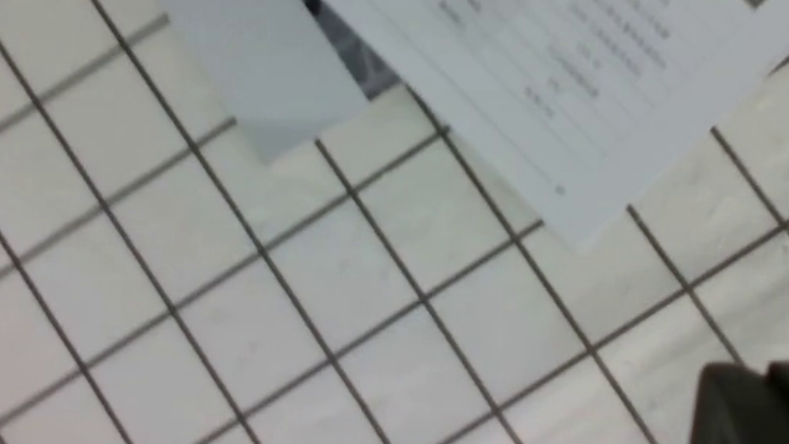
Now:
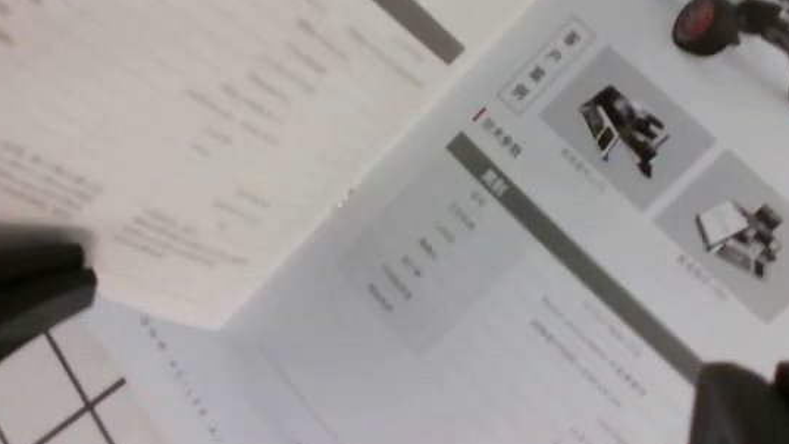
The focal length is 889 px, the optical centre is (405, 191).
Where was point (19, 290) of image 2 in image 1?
out of view
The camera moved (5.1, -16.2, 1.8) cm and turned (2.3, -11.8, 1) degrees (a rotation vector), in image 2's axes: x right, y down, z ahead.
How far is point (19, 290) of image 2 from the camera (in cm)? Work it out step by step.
In image 1: out of view, so can't triangulate
Depth ≈ 22.1 cm
